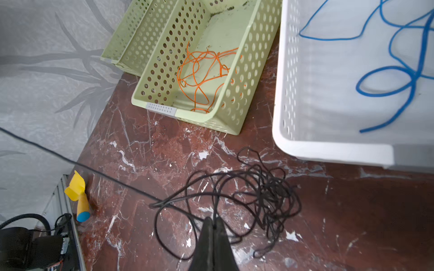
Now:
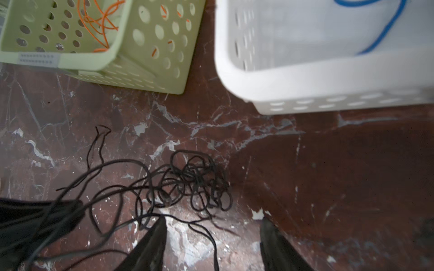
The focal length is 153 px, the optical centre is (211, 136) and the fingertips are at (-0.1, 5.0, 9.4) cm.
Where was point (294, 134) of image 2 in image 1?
[324, 177]
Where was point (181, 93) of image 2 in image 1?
[237, 134]
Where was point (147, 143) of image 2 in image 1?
[207, 166]
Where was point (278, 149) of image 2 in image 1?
[310, 187]
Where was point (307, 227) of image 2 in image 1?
[333, 253]
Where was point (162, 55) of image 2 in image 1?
[231, 112]
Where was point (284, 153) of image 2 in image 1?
[315, 190]
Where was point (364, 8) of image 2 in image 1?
[380, 99]
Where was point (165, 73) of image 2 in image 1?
[230, 122]
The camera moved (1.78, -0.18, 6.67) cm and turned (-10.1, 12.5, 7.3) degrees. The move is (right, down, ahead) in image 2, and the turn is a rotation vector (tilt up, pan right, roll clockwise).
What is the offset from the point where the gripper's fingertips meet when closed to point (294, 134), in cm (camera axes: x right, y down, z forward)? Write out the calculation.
In image 1: (324, 177)
Lens distortion: small
With the camera's turn undone = (324, 177) rotated by (10.1, -12.5, -7.3) degrees = (279, 135)
Parallax in x = 279 - 294 = -15 px
Pixels from centre = 279 - 211 = 68 px
Depth = (focal length × move right - pixels from centre × move ahead) / parallax = (153 × 1.78 - 68 × 6.67) / (-15) = (272.34 - 453.56) / (-15) = -181.22 / (-15) = 12.1 cm
Right of the camera = (x - centre x) × depth / focal length = (294 - 211) × 12.1 / 153 = 6.6 cm
Down from the camera = (y - centre y) × depth / focal length = (134 - 136) × 12.1 / 153 = -0.2 cm
From the fingertips = (right, down, depth) - fingertips = (6.6, -0.2, 12.1) - (-0.1, 5.0, 9.4) = (6.7, -5.2, 2.7) cm
If I closed now, would that point be between the fingertips? no
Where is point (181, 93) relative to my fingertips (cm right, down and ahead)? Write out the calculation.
In image 1: (237, 134)
Lens distortion: small
With the camera's turn undone = (237, 134) rotated by (10.1, -12.5, -7.3) degrees = (201, 106)
Parallax in x = 201 - 181 = 20 px
Pixels from centre = 201 - 211 = -10 px
Depth = (focal length × move right - pixels from centre × move ahead) / parallax = (153 × 1.78 - (-10) × 6.67) / 20 = (272.34 - (-66.7)) / 20 = 339.04 / 20 = 17.0 cm
Right of the camera ≈ -3.3 cm
Down from the camera ≈ -4.4 cm
From the fingertips = (right, down, depth) - fingertips = (-3.3, -4.4, 17.0) - (-0.1, 5.0, 9.4) = (-3.2, -9.4, 7.6) cm
If I closed now, would that point be between the fingertips? no
